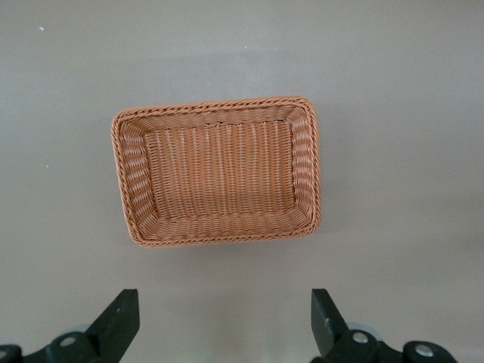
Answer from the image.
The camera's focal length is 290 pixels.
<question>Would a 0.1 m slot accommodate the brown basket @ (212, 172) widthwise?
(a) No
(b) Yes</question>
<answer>a</answer>
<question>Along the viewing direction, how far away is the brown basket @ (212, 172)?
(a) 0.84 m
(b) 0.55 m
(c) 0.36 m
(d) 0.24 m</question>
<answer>b</answer>
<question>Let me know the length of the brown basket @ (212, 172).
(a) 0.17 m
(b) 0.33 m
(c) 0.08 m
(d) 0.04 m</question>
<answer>b</answer>
